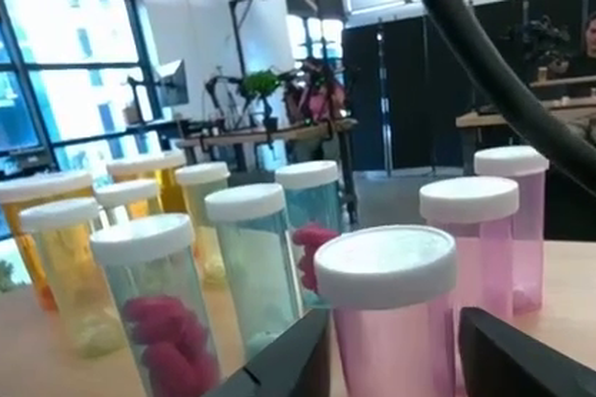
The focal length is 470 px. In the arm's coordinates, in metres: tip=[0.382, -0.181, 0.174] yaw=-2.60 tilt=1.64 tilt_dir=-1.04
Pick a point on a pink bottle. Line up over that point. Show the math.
Pink bottle: pixel (393, 363)
Spot straight below the gripper: (406, 334)
Offset right in the image ≈ -0.004 m
Offset up in the image ≈ -0.013 m
Image right, in the arm's axes = (cos(yaw), sin(yaw)) = (cos(-2.60), sin(-2.60)) = (-0.857, -0.516)
Image up, in the arm's axes = (-sin(yaw), cos(yaw)) = (0.516, -0.857)
Move = offset right × image right + offset up × image up = -0.004 × (-0.857, -0.516) + (-0.013) × (0.516, -0.857) = (-0.003, 0.013) m
Target = tip + move = (0.382, -0.181) + (-0.003, 0.013) = (0.379, -0.168) m
Distance to move = √((-0.003)² + 0.013²) = 0.013 m
Lined up already (within 0.02 m)? 0.013 < 0.02, so yes
